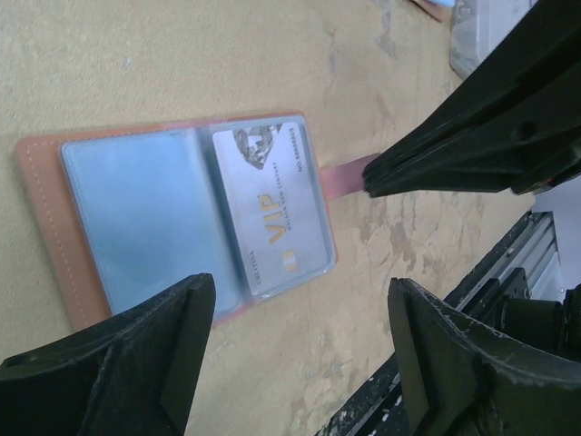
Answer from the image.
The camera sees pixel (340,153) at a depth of 28 centimetres.
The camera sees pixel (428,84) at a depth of 38 centimetres.
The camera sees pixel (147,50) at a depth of 19 centimetres.
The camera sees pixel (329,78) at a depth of 28 centimetres.
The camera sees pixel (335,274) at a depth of 27 centimetres.
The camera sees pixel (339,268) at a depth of 28 centimetres.
